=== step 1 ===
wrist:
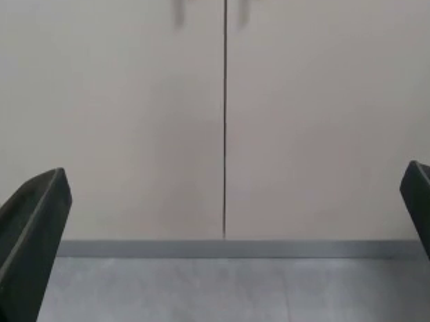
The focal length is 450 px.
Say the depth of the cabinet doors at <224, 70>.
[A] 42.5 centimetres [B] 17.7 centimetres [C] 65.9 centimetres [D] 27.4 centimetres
C

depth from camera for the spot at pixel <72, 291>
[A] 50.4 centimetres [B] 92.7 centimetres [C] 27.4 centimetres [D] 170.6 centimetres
B

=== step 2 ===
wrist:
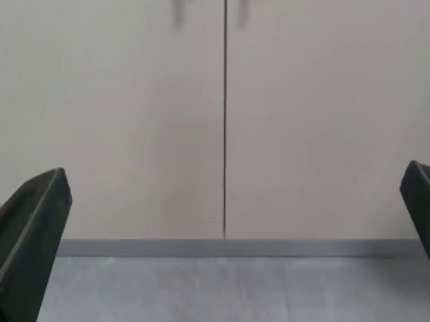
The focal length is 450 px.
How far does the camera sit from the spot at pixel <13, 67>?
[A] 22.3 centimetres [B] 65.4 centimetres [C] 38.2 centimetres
B

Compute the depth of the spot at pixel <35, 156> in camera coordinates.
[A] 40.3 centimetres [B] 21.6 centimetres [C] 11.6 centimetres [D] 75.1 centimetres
D

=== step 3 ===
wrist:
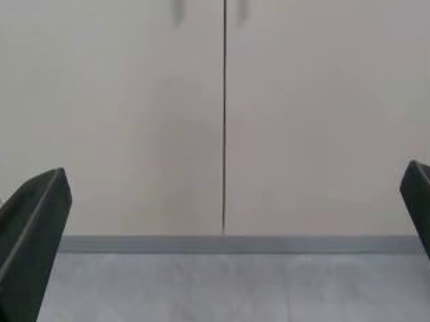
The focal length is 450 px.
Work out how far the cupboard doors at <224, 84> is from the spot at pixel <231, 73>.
2.1 centimetres

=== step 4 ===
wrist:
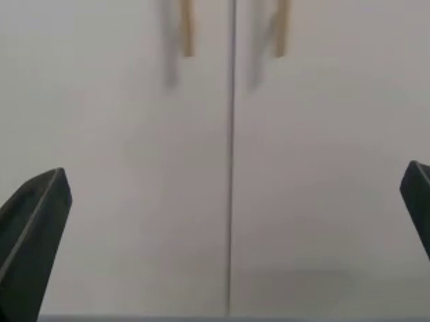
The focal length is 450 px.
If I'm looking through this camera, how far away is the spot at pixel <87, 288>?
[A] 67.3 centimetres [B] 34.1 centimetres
A

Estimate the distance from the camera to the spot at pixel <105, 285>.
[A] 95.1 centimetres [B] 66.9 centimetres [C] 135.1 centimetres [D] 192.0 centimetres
B

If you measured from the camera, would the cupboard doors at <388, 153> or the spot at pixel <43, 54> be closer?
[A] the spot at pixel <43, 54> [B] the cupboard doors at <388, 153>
A

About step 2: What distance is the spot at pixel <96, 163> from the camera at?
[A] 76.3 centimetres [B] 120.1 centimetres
A

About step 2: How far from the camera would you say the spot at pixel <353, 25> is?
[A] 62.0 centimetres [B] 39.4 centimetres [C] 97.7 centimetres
A

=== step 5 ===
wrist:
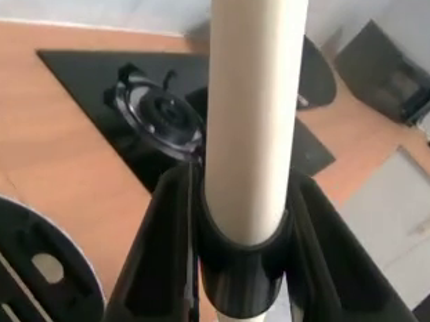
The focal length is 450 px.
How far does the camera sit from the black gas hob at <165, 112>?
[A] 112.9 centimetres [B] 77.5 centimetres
B

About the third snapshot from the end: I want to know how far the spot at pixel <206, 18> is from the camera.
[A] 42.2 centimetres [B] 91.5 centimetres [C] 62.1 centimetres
C

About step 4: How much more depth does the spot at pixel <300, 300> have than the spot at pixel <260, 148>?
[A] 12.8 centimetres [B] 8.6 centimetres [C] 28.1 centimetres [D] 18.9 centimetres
D

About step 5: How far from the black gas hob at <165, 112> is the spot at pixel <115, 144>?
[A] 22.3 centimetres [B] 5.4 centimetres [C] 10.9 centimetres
C

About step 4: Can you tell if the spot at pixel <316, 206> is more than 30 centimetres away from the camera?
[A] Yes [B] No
A

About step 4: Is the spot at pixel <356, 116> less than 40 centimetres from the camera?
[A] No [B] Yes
A

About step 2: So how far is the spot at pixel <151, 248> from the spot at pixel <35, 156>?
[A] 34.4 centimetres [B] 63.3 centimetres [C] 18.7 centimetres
A

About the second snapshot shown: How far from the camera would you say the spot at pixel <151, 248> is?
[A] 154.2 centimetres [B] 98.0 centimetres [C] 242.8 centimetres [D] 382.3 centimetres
B

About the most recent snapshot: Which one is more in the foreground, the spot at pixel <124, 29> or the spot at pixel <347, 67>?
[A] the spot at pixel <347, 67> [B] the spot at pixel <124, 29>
B

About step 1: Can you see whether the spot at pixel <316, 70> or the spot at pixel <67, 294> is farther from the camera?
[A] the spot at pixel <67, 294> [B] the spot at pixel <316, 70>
A

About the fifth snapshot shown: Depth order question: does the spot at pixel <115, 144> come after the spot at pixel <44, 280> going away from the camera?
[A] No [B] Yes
B

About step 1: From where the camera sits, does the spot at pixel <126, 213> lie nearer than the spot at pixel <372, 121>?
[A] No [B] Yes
A

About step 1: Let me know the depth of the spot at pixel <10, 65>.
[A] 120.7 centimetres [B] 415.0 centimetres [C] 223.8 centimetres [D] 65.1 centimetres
D

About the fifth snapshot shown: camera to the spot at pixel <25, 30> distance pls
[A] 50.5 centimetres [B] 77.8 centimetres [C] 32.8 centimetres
B

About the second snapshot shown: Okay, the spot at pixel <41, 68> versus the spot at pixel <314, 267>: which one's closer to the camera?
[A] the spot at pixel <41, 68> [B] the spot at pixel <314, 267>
A

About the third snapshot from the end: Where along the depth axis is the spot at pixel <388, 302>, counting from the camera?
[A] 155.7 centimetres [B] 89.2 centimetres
B

